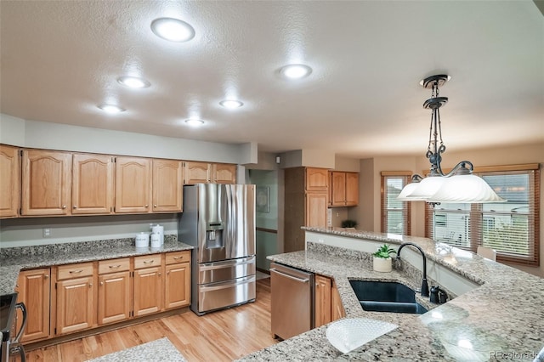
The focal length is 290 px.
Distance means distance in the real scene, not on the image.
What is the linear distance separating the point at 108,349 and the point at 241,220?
2.15 meters

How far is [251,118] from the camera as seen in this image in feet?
10.1

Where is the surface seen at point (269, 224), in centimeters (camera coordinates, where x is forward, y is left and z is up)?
(608, 6, -91)

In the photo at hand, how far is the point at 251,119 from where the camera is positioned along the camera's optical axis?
3109mm

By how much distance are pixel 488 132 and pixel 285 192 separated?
3361 millimetres

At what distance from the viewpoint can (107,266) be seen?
3.41 meters

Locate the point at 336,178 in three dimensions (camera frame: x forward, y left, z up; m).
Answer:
(6.28, -1.38, 0.05)

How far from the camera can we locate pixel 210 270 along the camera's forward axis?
4020 millimetres

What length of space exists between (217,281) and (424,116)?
10.8 feet

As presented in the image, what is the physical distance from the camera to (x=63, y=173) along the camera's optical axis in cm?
337

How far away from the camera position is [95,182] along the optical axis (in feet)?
11.8

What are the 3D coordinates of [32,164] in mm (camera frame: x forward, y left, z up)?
(3186, 2614, 181)

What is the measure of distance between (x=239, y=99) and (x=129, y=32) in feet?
3.67

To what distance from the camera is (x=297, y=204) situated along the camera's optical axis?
18.0 feet

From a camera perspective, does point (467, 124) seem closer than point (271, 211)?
Yes

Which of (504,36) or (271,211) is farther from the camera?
(271,211)

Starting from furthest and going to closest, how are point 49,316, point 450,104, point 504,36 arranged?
point 49,316, point 450,104, point 504,36

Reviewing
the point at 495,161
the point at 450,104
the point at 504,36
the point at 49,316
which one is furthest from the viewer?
the point at 495,161

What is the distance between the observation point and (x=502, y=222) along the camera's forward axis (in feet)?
16.4

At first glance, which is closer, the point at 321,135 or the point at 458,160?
the point at 321,135

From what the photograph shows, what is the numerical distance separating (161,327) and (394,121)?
365cm

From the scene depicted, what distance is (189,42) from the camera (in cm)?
150

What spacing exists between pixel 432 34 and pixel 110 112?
109 inches
